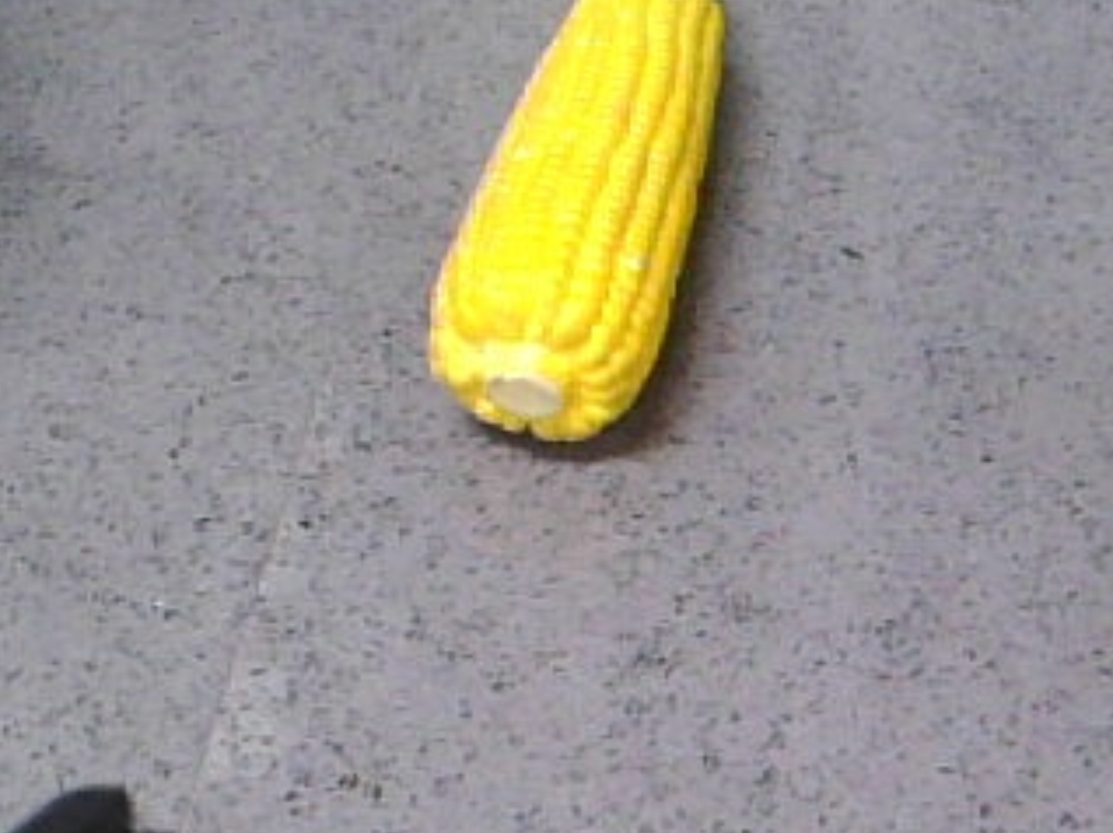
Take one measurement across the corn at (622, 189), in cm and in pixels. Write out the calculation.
Actual size ~ 4.7 cm
Endpoints: (496, 147), (692, 213)
Apparent size = sqrt((692 - 496)**2 + (213 - 147)**2) = 207 px
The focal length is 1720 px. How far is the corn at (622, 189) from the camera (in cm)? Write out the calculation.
Distance = focal length * actual size / apparent size = 1720 * 4.7 / 207 = 39.1 cm
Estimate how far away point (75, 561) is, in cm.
36.5
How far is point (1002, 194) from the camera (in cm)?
45.2
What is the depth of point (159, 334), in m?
0.41
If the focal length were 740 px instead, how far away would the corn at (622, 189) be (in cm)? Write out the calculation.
Distance = focal length * actual size / apparent size = 740 * 4.7 / 207 = 16.8 cm
